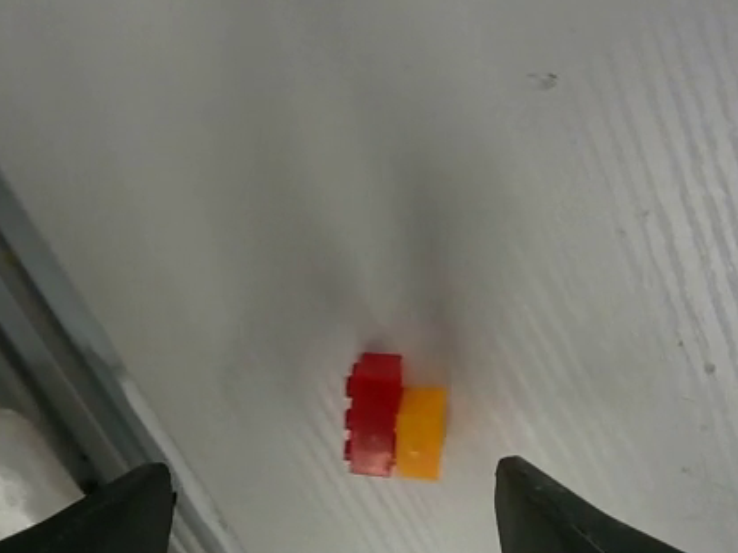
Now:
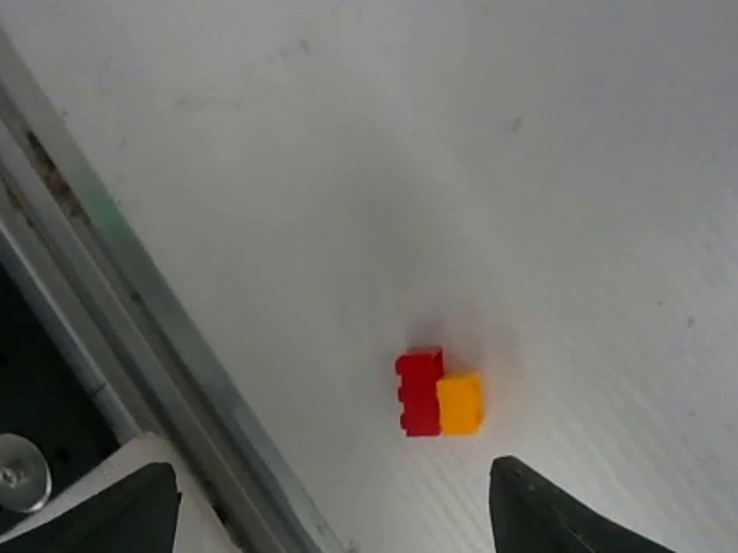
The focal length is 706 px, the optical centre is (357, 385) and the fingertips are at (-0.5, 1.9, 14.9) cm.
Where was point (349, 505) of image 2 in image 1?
[264, 520]
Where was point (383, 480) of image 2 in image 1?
[309, 501]
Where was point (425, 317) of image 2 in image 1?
[386, 315]
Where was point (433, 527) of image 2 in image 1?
out of view
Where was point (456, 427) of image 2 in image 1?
[413, 469]
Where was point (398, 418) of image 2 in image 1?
[341, 444]
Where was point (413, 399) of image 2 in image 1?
[363, 426]
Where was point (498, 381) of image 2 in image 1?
[468, 407]
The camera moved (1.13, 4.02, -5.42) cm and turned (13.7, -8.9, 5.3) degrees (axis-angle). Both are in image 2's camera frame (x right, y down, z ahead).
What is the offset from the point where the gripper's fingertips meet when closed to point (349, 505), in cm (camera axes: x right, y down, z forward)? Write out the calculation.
Match in image 1: (264, 520)
Lens distortion: small
Corrected for the turn = (264, 520) rotated by (-13.7, 8.9, -5.3) degrees = (394, 709)
Shift in y = 709 - 505 = 204 px
Pixels from centre = 709 - 385 = 324 px
Depth = (focal length · move down - pixels from centre · move ahead) / shift = (706 · 4.02 - 324 · (-5.42)) / 204 = (2838.12 - (-1756.08)) / 204 = 4594.2 / 204 = 22.5 cm
Right of the camera = (x - centre x) · depth / focal length = (349 - 357) · 22.5 / 706 = -0.3 cm
Down from the camera = (y - centre y) · depth / focal length = (505 - 385) · 22.5 / 706 = 3.8 cm
From the fingertips = (right, down, depth) - fingertips = (-0.3, 3.8, 22.5) - (-0.5, 1.9, 14.9) = (0.2, 1.9, 7.6) cm
Between the fingers? no
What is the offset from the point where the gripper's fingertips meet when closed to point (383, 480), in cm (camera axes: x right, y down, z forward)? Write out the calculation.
Match in image 1: (309, 501)
Lens distortion: small
Corrected for the turn = (309, 501) rotated by (-13.7, 8.9, -5.3) degrees = (440, 685)
Shift in y = 685 - 480 = 205 px
Pixels from centre = 685 - 385 = 300 px
Depth = (focal length · move down - pixels from centre · move ahead) / shift = (706 · 4.02 - 300 · (-5.42)) / 205 = (2838.12 - (-1626)) / 205 = 4464.12 / 205 = 21.8 cm
Right of the camera = (x - centre x) · depth / focal length = (383 - 357) · 21.8 / 706 = 0.8 cm
Down from the camera = (y - centre y) · depth / focal length = (480 - 385) · 21.8 / 706 = 2.9 cm
From the fingertips = (right, down, depth) - fingertips = (0.8, 2.9, 21.8) - (-0.5, 1.9, 14.9) = (1.3, 1.0, 6.9) cm
Between the fingers? no
